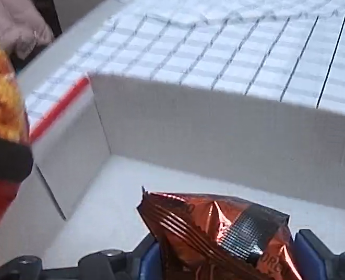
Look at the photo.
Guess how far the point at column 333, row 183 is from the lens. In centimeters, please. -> Estimated at 32.3 cm.
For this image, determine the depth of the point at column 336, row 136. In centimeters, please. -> Close to 29.0 cm.
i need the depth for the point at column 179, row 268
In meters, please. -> That's 0.124 m.
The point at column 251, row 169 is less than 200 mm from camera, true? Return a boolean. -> false
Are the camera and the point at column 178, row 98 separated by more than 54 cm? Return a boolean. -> false
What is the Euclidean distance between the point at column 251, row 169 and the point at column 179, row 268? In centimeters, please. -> Just about 24.5 cm.
